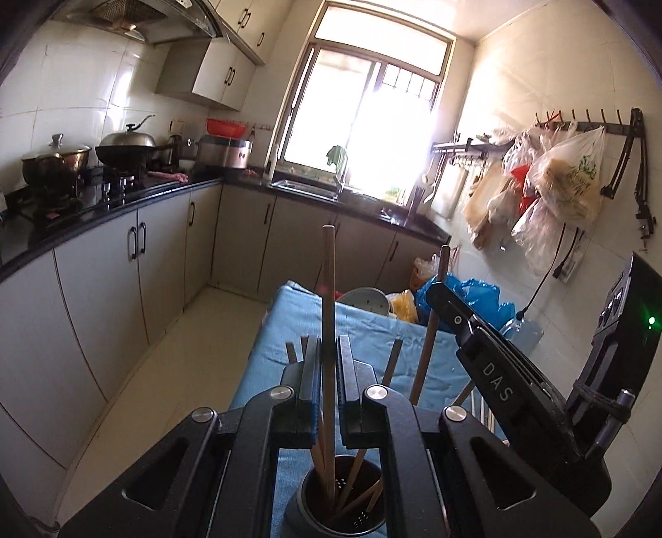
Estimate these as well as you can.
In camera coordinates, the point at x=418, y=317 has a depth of 0.96 m.
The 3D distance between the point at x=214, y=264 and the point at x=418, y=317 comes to 1.34 m.
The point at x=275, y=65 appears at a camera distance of 1.45 m.
